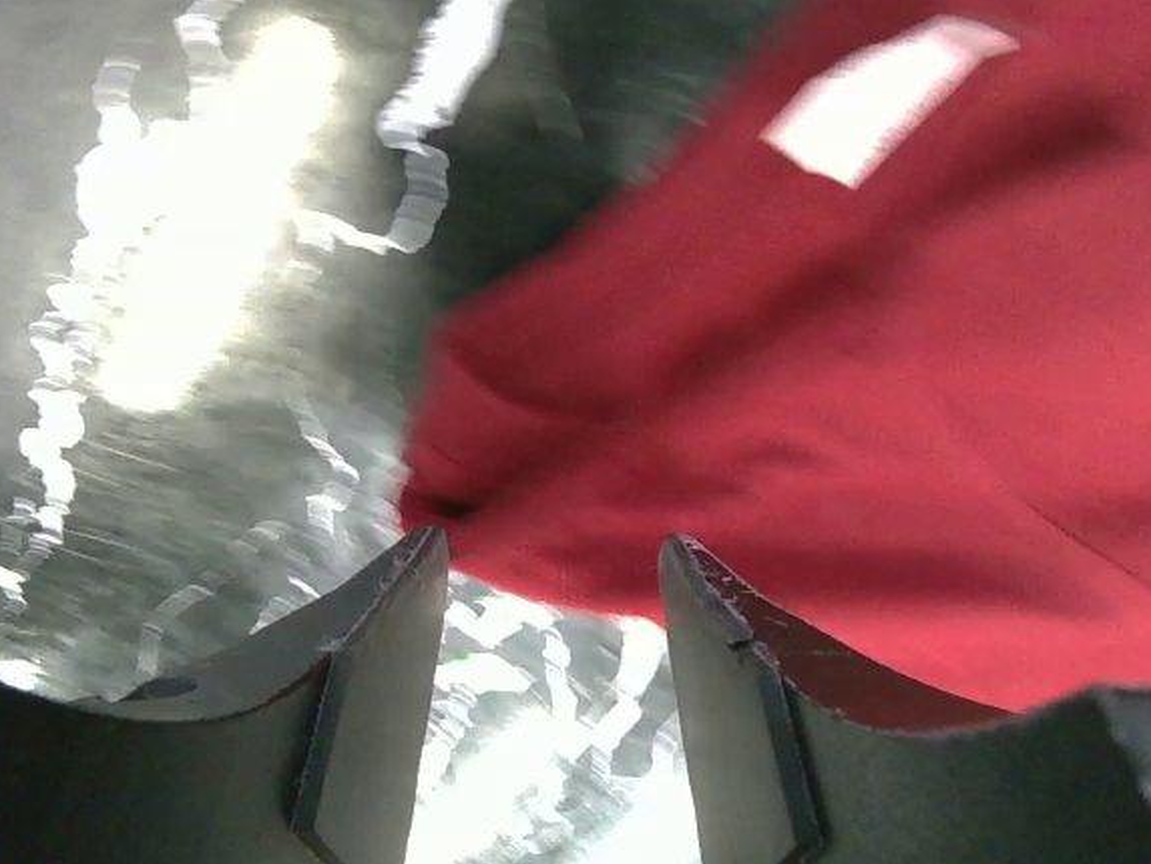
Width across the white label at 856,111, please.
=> I'd estimate 0.7 inches.
